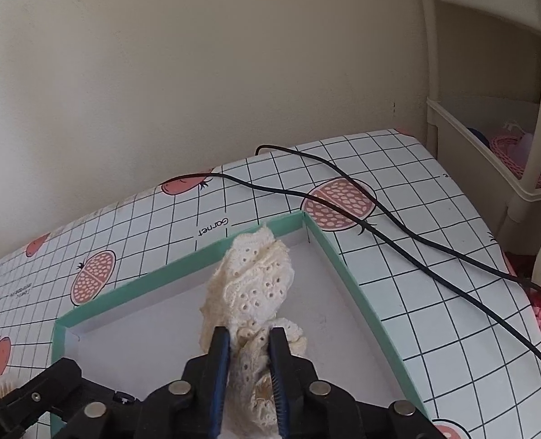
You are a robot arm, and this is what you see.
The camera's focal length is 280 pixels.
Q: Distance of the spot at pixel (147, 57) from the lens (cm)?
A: 28.1
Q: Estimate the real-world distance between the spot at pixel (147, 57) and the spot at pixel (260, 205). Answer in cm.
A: 24.0
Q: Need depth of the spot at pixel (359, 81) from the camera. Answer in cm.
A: 33.4
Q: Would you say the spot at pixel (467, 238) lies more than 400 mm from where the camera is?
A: nope
